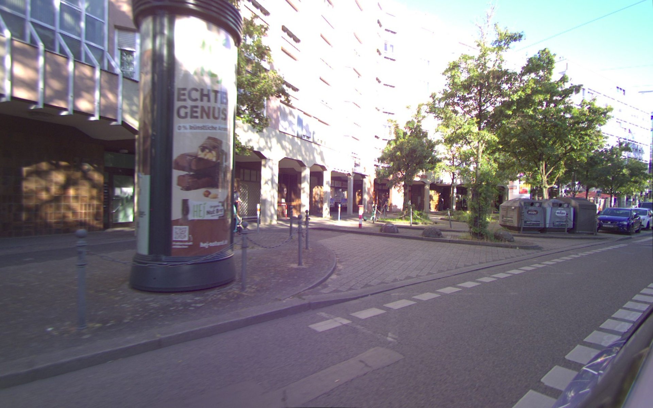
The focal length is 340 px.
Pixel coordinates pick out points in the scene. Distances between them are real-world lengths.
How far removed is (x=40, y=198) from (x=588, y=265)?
15398 mm

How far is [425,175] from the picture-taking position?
3741cm

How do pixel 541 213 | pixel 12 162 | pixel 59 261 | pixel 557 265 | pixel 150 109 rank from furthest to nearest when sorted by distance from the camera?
pixel 541 213
pixel 12 162
pixel 557 265
pixel 59 261
pixel 150 109

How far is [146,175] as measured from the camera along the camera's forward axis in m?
5.07

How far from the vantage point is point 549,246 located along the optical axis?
39.2 feet

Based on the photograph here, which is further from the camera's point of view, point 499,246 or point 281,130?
point 281,130

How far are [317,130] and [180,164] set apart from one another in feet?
55.9

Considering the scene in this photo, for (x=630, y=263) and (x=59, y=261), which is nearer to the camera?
(x=59, y=261)

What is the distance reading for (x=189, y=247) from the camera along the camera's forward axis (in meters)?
5.05

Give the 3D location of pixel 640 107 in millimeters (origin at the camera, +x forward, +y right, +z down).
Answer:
(67816, 63862, -17949)

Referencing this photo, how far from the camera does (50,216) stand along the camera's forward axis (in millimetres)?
10470

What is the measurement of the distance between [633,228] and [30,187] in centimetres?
2671

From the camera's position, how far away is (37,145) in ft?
33.3

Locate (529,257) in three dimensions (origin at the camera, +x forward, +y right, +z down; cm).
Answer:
(966, 594, 157)

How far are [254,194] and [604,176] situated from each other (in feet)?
116

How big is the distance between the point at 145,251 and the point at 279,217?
16.3 m

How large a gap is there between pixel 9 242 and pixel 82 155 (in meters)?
3.69

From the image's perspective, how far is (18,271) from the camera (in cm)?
579

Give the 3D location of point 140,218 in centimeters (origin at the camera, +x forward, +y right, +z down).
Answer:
(518, -278, 27)

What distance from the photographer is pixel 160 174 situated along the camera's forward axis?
4916 mm

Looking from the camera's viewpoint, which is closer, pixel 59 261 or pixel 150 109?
pixel 150 109

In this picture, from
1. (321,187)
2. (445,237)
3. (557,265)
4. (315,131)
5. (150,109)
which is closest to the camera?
(150,109)

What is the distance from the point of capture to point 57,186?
10.6 m
